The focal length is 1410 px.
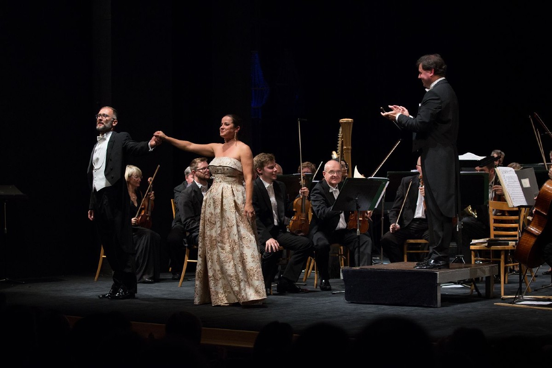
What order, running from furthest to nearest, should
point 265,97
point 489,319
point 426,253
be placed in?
point 265,97 > point 426,253 > point 489,319

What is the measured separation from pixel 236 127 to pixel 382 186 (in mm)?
1468

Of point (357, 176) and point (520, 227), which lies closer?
point (520, 227)

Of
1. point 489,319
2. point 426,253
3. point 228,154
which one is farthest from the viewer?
point 426,253

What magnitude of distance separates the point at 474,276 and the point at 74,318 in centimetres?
299

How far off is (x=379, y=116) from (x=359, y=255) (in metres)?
9.77

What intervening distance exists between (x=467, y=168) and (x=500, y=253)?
5.48 m

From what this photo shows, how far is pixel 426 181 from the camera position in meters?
9.37

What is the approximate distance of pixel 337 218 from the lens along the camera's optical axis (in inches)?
473

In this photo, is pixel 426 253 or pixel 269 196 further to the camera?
pixel 426 253

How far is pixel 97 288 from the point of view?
12.4m

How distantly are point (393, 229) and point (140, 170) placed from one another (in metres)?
2.76

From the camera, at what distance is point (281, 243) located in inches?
455

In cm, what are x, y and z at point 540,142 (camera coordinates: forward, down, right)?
(1307, -38, 245)

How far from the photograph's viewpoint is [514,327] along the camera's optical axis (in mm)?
7676

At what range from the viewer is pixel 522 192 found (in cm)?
1050

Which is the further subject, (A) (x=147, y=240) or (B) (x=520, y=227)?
(A) (x=147, y=240)

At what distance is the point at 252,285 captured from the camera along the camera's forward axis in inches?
387

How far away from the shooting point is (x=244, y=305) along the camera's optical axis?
9922 millimetres

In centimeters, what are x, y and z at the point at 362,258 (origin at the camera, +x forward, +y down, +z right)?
(1239, 65, 76)

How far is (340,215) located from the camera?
39.6 ft

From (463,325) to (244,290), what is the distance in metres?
2.37

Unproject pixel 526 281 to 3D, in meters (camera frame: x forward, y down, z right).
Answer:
(10.62, 0.74, 1.89)
